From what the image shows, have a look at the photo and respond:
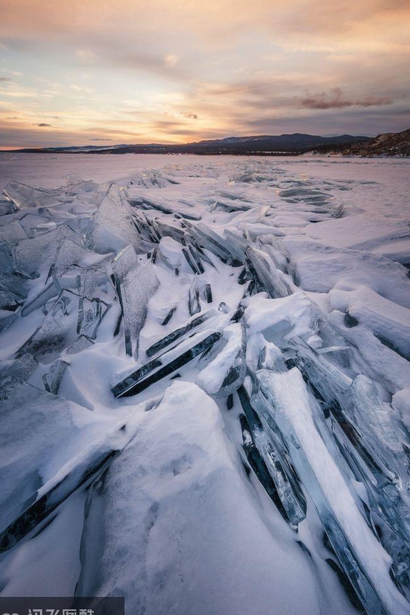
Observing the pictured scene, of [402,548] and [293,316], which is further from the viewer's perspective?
[293,316]

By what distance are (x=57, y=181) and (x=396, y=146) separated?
3096 cm

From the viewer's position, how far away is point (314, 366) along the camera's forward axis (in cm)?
132

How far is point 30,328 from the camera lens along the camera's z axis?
1.87 meters

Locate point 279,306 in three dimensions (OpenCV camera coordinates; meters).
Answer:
(0.49, -0.03, 1.73)

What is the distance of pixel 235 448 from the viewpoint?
112cm

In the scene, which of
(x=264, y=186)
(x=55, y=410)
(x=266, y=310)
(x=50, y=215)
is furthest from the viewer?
(x=264, y=186)

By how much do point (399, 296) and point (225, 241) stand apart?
159 cm

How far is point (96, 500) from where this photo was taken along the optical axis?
3.21 ft

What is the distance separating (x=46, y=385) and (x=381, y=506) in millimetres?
1439

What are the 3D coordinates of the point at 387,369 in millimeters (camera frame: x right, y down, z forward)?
(958, 302, 1413)

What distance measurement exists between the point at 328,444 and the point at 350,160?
22661 millimetres

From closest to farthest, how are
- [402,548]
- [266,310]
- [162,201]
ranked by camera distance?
[402,548]
[266,310]
[162,201]

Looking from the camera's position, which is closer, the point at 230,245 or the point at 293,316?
the point at 293,316

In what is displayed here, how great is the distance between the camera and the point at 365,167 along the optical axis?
40.6 ft

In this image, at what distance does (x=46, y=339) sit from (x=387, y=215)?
457 centimetres

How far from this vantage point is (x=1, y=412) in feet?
3.70

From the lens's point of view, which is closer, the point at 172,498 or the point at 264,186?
the point at 172,498

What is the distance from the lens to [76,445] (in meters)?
1.11

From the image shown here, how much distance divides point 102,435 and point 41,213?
11.6 ft

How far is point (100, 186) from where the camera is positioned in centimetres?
537

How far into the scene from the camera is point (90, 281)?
210 cm

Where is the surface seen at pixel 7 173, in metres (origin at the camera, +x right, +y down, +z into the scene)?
(-7.08, -4.94, 9.41)
